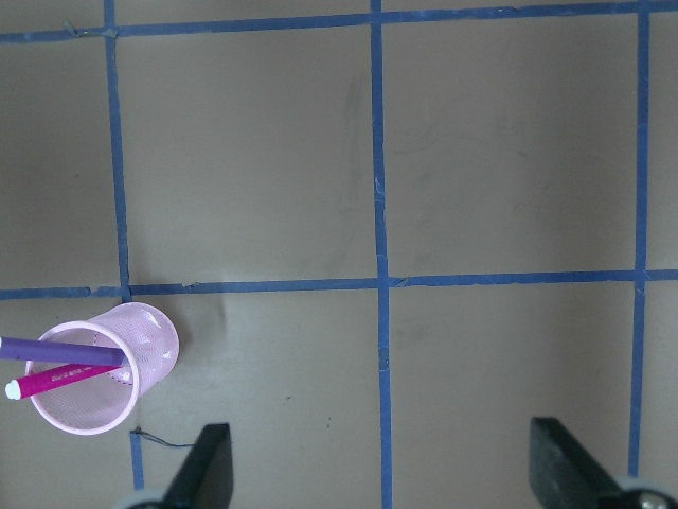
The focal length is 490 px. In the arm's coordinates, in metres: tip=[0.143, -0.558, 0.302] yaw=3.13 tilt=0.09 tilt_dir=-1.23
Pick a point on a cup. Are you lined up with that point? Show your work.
Cup: pixel (155, 341)
Spot straight below the gripper: (365, 306)
Offset right in the image: about -0.185 m
Offset up in the image: about -0.023 m
Image right, in the arm's axes = (cos(yaw), sin(yaw)) = (cos(3.13), sin(3.13)) = (-1.000, 0.012)
Image up, in the arm's axes = (-sin(yaw), cos(yaw)) = (-0.012, -1.000)
Move = offset right * image right + offset up * image up = -0.185 * (-1.000, 0.012) + (-0.023) * (-0.012, -1.000) = (0.185, 0.021) m
Goal = tip + move = (0.143, -0.558) + (0.185, 0.021) = (0.328, -0.537) m
Distance to move = sqrt(0.185^2 + 0.021^2) = 0.186 m
Lined up (within 0.02 m)? 0.186 >= 0.02, so no
